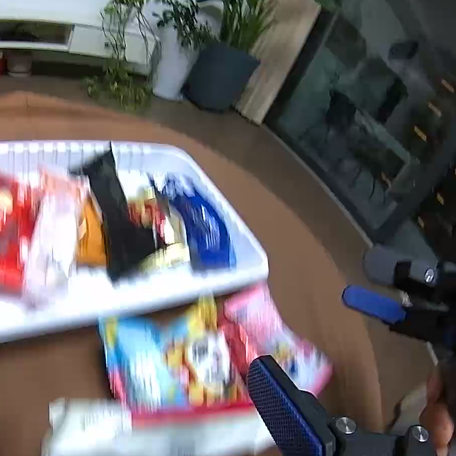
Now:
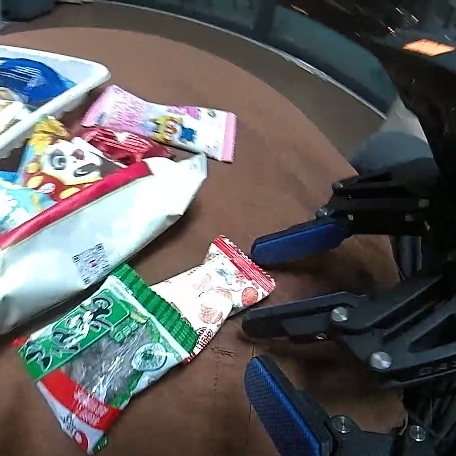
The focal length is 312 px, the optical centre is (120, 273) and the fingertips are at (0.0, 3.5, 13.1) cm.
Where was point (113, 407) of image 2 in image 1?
out of view
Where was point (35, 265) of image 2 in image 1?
[145, 444]
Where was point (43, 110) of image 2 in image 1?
[207, 282]
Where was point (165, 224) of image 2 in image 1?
out of view
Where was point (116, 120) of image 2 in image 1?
[252, 326]
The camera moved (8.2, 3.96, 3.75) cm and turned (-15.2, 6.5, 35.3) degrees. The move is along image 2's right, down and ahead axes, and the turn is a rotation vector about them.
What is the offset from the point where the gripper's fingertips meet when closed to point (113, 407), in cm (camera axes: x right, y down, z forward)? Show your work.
In image 1: out of view, so can't triangulate
Depth by eye ≈ 14.1 cm
Right of the camera ≈ -0.3 cm
Down from the camera ≈ 6.5 cm
Offset = (right, down, depth) - fingertips = (-0.3, 6.5, 14.1) - (0.0, 3.5, 13.1) = (-0.3, 3.0, 1.0) cm
If I closed now, would that point be between the fingertips? no
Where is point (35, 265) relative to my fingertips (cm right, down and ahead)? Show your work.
In image 1: (145, 444)
Lens distortion: too large to triangulate
Depth by eye ≈ 14.9 cm
Right of the camera = (x - centre x) * depth / focal length = (35 - 120) * 14.9 / 312 = -4.1 cm
Down from the camera = (y - centre y) * depth / focal length = (265 - 273) * 14.9 / 312 = -0.4 cm
Offset = (right, down, depth) - fingertips = (-4.1, -0.4, 14.9) - (0.0, 3.5, 13.1) = (-4.1, -3.9, 1.8) cm
If I closed now, would that point be between the fingertips? no
